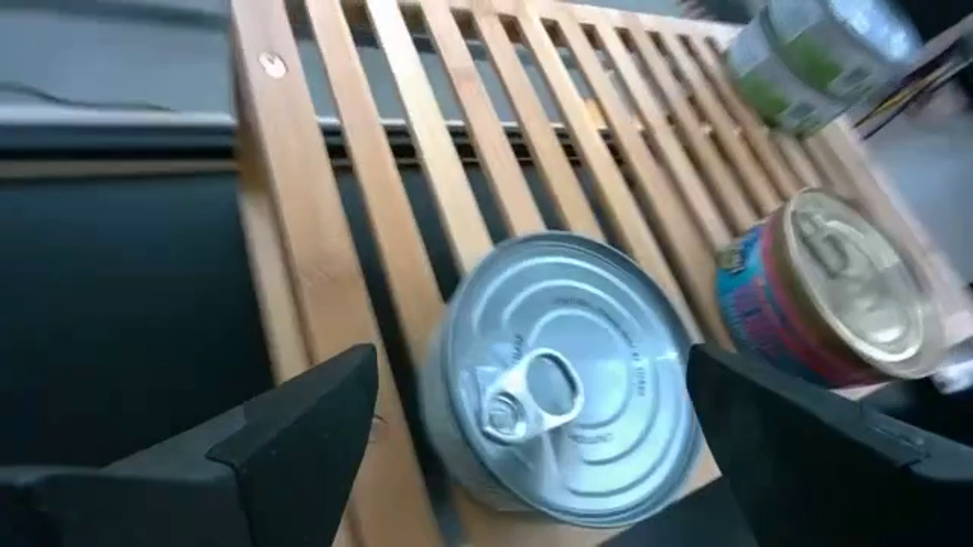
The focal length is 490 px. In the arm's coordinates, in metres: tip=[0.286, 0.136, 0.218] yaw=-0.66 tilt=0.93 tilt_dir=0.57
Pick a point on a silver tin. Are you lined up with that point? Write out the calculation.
Silver tin: pixel (566, 385)
Spot straight below the gripper: (491, 391)
Error right in the picture ≈ 0.023 m
Error up in the picture ≈ 0.004 m
Picture right, in the arm's axes = (cos(yaw), sin(yaw)) = (cos(-0.66), sin(-0.66)) = (0.790, -0.613)
Picture up, in the arm's axes = (-sin(yaw), cos(yaw)) = (0.613, 0.790)
Move = error right × picture right + error up × picture up = 0.023 × (0.790, -0.613) + 0.004 × (0.613, 0.790) = (0.021, -0.011) m
New position = tip + move = (0.286, 0.136) + (0.021, -0.011) = (0.307, 0.125) m
Distance to move = √(0.021² + (-0.011)²) = 0.024 m
Lined up (within 0.02 m)? 0.024 ≥ 0.02, so no
